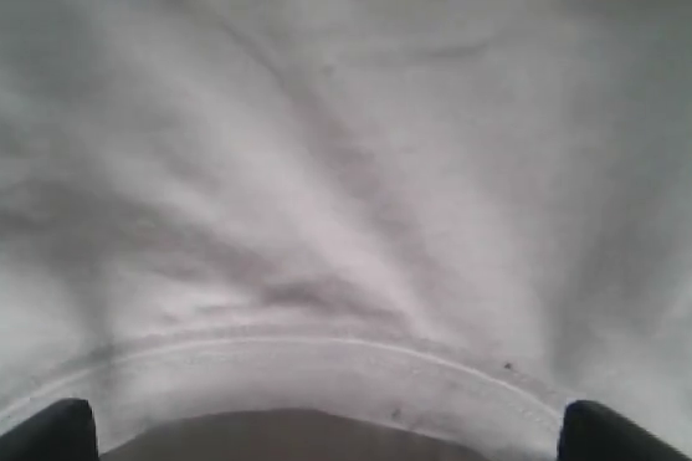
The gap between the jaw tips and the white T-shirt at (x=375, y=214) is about 5 cm.
